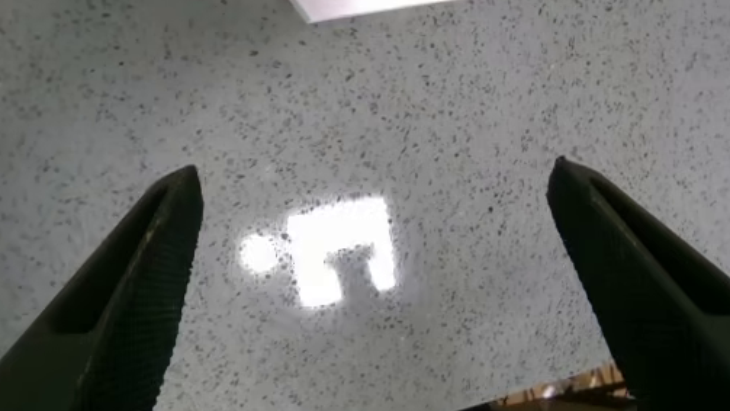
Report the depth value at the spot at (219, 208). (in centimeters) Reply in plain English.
The camera sees the spot at (219, 208) at a depth of 28.3 cm.
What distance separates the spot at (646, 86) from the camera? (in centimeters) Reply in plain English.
The distance between the lens and the spot at (646, 86) is 33.5 cm.
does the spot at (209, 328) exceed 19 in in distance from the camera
no
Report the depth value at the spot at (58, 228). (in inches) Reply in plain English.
Seen from the camera, the spot at (58, 228) lies at a depth of 10.3 in.
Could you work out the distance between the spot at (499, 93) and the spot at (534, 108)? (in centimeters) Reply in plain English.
Taking depth into account, the spot at (499, 93) and the spot at (534, 108) are 2.8 cm apart.
